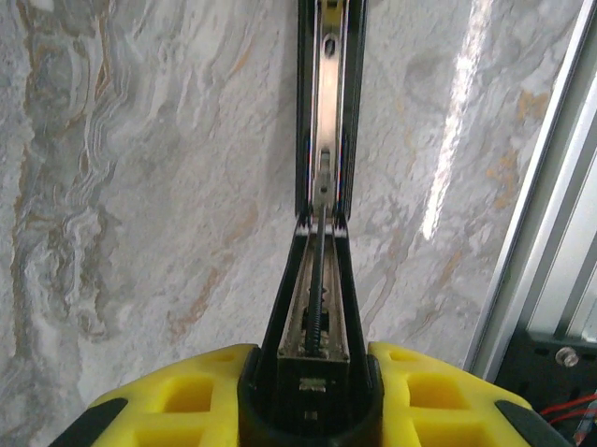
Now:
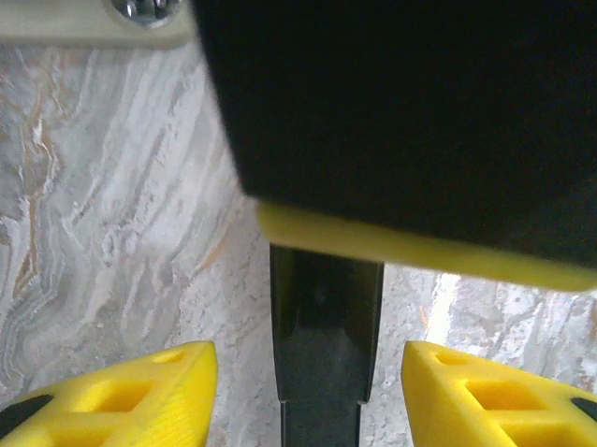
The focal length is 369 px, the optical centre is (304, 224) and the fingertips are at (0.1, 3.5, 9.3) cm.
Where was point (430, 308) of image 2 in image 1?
[403, 98]
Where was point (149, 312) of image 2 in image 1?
[196, 109]
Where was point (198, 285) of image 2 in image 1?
[232, 86]
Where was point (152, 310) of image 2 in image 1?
[199, 107]
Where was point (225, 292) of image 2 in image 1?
[252, 90]
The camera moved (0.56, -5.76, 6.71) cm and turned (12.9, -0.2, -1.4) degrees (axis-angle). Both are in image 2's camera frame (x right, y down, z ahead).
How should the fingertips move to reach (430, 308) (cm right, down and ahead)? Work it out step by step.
Same point in image 1: (403, 98)
Lens distortion: small
With the camera's turn undone = (403, 98) rotated by (-12.9, 0.2, 1.4) degrees = (402, 188)
Shift in y = 188 - 308 = -120 px
Pixels from centre = 188 - 224 = -36 px
Depth = (focal length * move down - pixels from centre * move ahead) / shift = (369 * (-5.76) - (-36) * 6.71) / (-120) = (-2125.44 - (-241.56)) / (-120) = -1883.88 / (-120) = 15.7 cm
Right of the camera = (x - centre x) * depth / focal length = (430 - 304) * 15.7 / 369 = 5.4 cm
Down from the camera = (y - centre y) * depth / focal length = (308 - 224) * 15.7 / 369 = 3.6 cm
Offset = (right, down, depth) - fingertips = (5.4, 3.6, 15.7) - (0.1, 3.5, 9.3) = (5.3, 0.1, 6.4) cm
Between the fingers? no
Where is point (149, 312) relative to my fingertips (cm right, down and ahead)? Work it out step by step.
Same point in image 1: (196, 109)
Lens distortion: small
With the camera's turn undone = (196, 109) rotated by (-12.9, 0.2, 1.4) degrees = (204, 193)
Shift in y = 193 - 312 = -119 px
Pixels from centre = 193 - 224 = -31 px
Depth = (focal length * move down - pixels from centre * move ahead) / shift = (369 * (-5.76) - (-31) * 6.71) / (-119) = (-2125.44 - (-208.01)) / (-119) = -1917.43 / (-119) = 16.1 cm
Right of the camera = (x - centre x) * depth / focal length = (149 - 304) * 16.1 / 369 = -6.8 cm
Down from the camera = (y - centre y) * depth / focal length = (312 - 224) * 16.1 / 369 = 3.8 cm
Offset = (right, down, depth) - fingertips = (-6.8, 3.8, 16.1) - (0.1, 3.5, 9.3) = (-6.9, 0.3, 6.8) cm
Between the fingers? no
